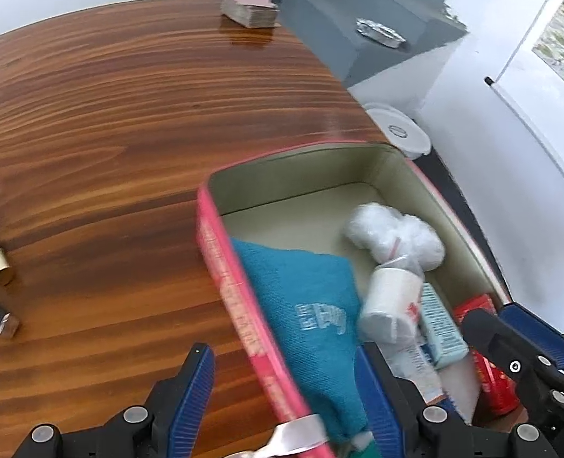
Prompt: The point at (453, 174): more than 60 centimetres from the lens or not?
Response: Yes.

Prompt: The point at (307, 218): more than 34 centimetres from the lens or not?
Response: No.

Prompt: The point at (486, 172): more than 200 centimetres from the lens or not?
Response: No.

Prompt: The point at (362, 359): more than 5 centimetres from the lens or not?
Response: Yes.

